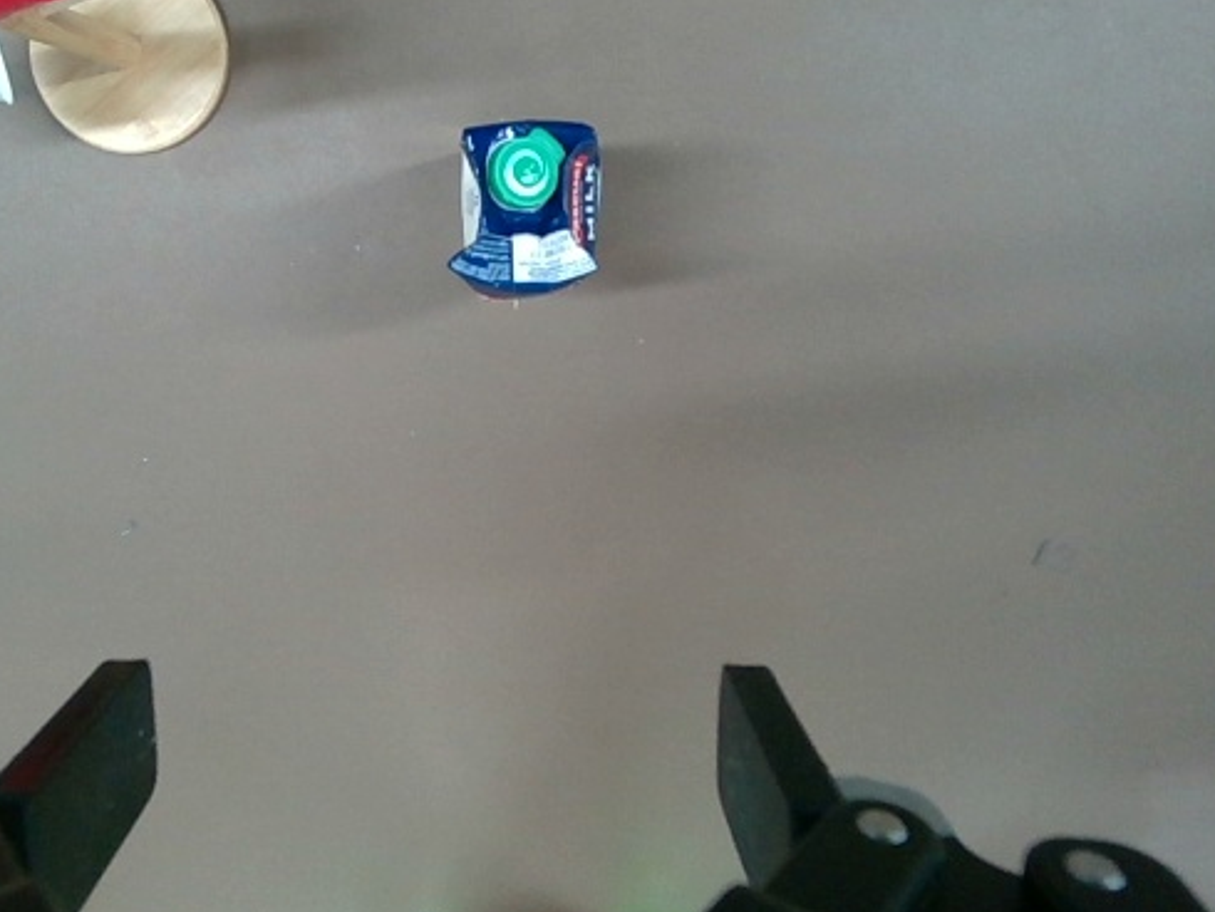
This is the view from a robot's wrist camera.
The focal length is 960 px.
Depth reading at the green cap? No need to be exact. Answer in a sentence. That's 42 cm.
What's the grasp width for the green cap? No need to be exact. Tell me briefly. Maybe 3 cm.
